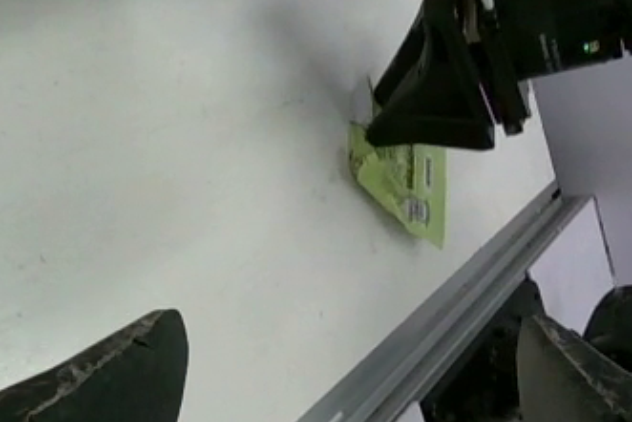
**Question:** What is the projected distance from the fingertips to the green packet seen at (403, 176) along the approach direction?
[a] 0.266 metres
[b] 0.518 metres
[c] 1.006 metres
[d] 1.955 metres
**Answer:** a

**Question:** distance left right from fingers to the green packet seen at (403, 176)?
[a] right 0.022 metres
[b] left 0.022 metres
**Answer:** a

